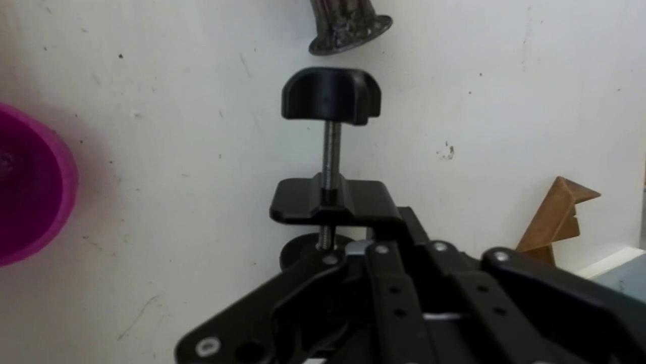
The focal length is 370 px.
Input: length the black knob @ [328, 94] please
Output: 3.7 cm
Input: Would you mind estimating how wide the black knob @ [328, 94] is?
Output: 1.8 cm
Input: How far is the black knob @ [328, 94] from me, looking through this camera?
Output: 13.2 cm
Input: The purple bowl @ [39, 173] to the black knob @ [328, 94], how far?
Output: 12.9 cm
